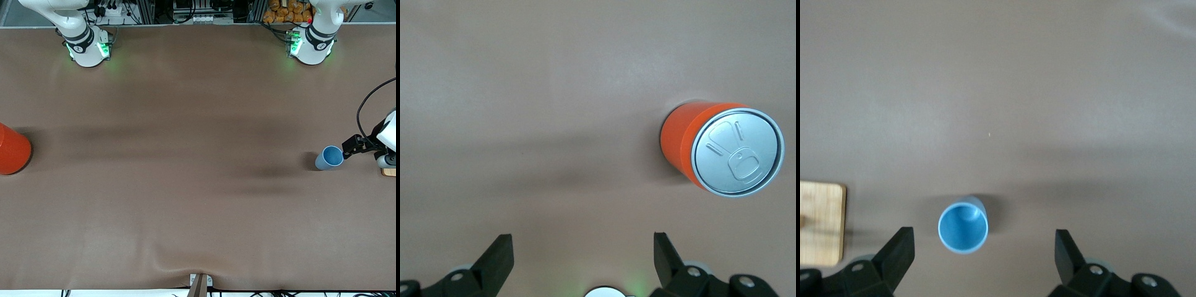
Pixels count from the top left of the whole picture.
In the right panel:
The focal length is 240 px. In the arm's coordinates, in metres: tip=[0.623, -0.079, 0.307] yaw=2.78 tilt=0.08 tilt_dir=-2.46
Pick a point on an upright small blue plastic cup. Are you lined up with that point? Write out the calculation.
Upright small blue plastic cup: pixel (963, 226)
Where the gripper would land: (988, 180)
Gap right in the image ≈ -0.050 m
Gap up in the image ≈ -0.085 m
Image right, in the arm's axes = (cos(yaw), sin(yaw)) = (cos(2.78), sin(2.78)) = (-0.935, 0.354)
Image up, in the arm's axes = (-sin(yaw), cos(yaw)) = (-0.354, -0.935)
Move = gap right * image right + gap up * image up = -0.050 * (-0.935, 0.354) + (-0.085) * (-0.354, -0.935) = (0.077, 0.062) m
New position = tip + move = (0.623, -0.079) + (0.077, 0.062) = (0.700, -0.017) m
Length of the move = sqrt(0.077^2 + 0.062^2) = 0.099 m
Lined up (within 0.02 m)? 0.099 >= 0.02, so no
